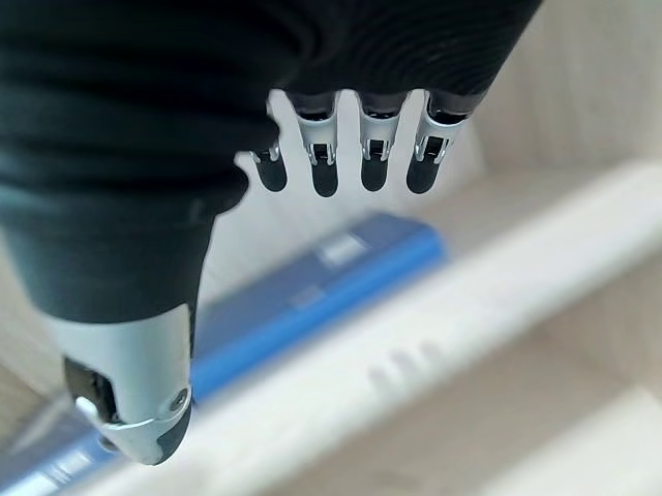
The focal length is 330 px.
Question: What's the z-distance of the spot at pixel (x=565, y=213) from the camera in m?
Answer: 0.303 m

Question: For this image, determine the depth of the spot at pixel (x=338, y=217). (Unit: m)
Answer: 0.544 m

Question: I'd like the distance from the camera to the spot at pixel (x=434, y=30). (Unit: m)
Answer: 0.063 m

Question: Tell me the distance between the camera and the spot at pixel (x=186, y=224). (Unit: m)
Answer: 0.062 m

